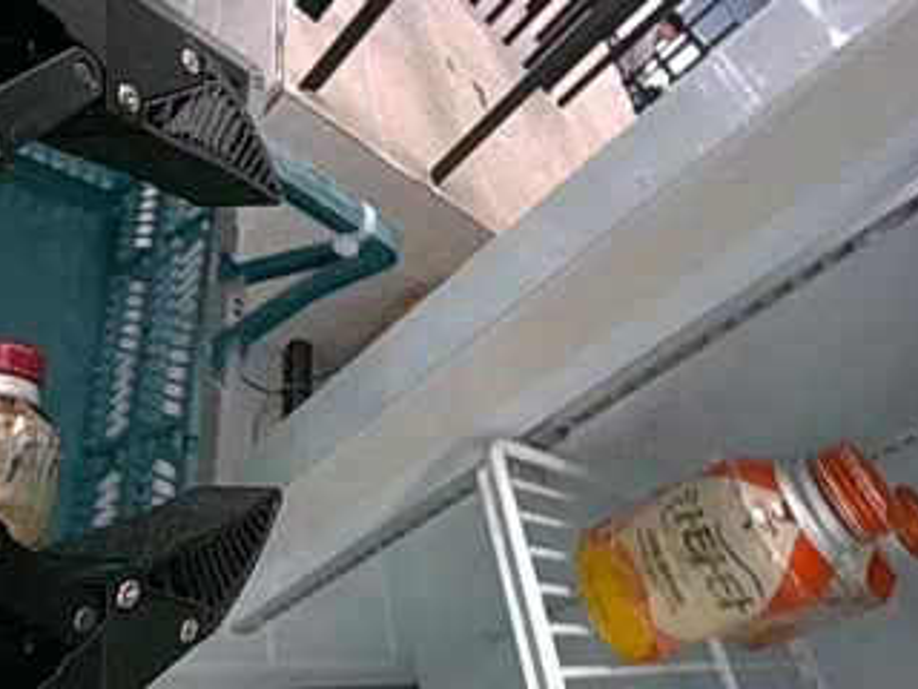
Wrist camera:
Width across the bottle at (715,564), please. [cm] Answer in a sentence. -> A grasp on the bottle at (715,564) requires a jaw opening of about 6.2 cm.
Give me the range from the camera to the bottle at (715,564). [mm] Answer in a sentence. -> The bottle at (715,564) is at a depth of 242 mm.
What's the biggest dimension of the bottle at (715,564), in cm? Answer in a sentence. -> The actual length of the bottle at (715,564) is close to 12.9 cm.
